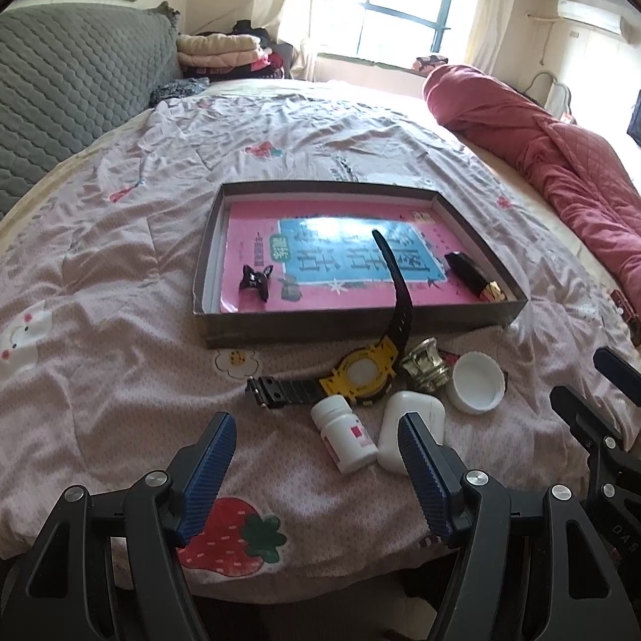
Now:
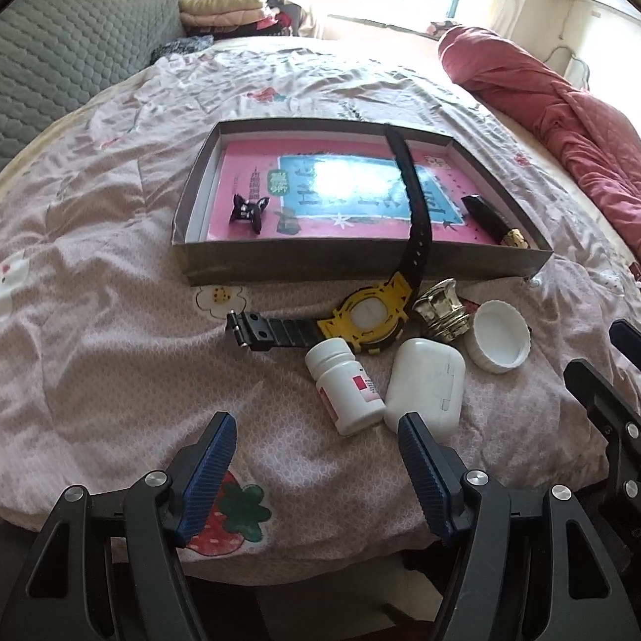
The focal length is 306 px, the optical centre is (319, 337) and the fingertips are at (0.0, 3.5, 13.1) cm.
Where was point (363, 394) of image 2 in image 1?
[359, 440]
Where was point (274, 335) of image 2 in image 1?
[285, 395]
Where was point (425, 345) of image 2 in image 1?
[411, 397]
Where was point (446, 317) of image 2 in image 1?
[428, 371]
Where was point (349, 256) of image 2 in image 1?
[344, 322]
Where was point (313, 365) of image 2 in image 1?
[318, 418]
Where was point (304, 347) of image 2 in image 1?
[309, 403]
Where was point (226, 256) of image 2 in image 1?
[240, 324]
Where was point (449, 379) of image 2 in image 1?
[430, 424]
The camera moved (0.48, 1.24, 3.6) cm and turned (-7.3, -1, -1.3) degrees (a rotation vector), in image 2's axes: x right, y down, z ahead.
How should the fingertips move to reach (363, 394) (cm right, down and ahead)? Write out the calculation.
In image 1: (359, 440)
Lens distortion: small
Corrected for the turn = (359, 440) rotated by (7.3, 1, 1.3) degrees = (361, 399)
Disparity in y = 399 - 394 = 5 px, too small to triangulate
Depth by eye: about 14.5 cm
Right of the camera = (x - centre x) * depth / focal length = (363 - 319) * 14.5 / 306 = 2.1 cm
Down from the camera = (y - centre y) * depth / focal length = (394 - 337) * 14.5 / 306 = 2.7 cm
Offset = (right, down, depth) - fingertips = (2.1, 2.7, 14.5) - (0.0, 3.5, 13.1) = (2.1, -0.8, 1.4) cm
Between the fingers? no
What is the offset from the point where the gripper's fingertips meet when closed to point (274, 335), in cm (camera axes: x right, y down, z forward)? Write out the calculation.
In image 1: (285, 395)
Lens distortion: small
Corrected for the turn = (285, 395) rotated by (7.3, 1, 1.3) degrees = (290, 355)
Disparity in y = 355 - 335 = 20 px
Pixels from centre = 355 - 337 = 18 px
Depth = (focal length * move down - pixels from centre * move ahead) / disparity = (306 * 1.24 - 18 * 3.6) / 20 = (379.44 - 64.8) / 20 = 314.64 / 20 = 15.7 cm
Right of the camera = (x - centre x) * depth / focal length = (274 - 319) * 15.7 / 306 = -2.3 cm
Down from the camera = (y - centre y) * depth / focal length = (335 - 337) * 15.7 / 306 = -0.1 cm
Offset = (right, down, depth) - fingertips = (-2.3, -0.1, 15.7) - (0.0, 3.5, 13.1) = (-2.3, -3.6, 2.6) cm
Between the fingers? no
